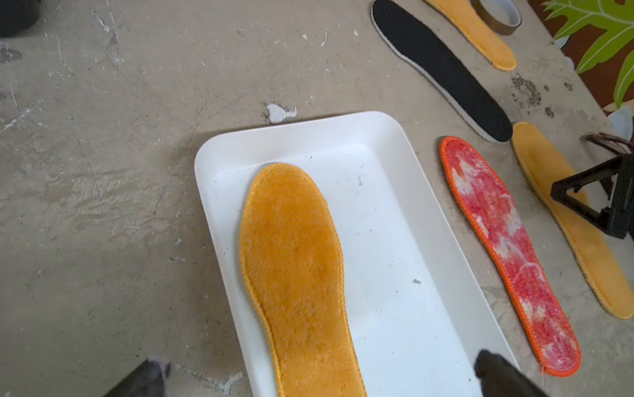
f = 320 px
What's the length of the vector from pixel <50, 167> to pixel <283, 214>? Give it in m. Answer in a sentence.
Answer:
It's about 0.167 m.
Tell me the distance from the viewpoint to pixel <50, 167>. Give it in m. Tell me briefly.
Answer:
Roughly 0.235 m from the viewpoint.
How far is pixel <195, 206> from where the picture was taken? Give it in m. Tell me briefly.
Answer:
Depth: 0.254 m.
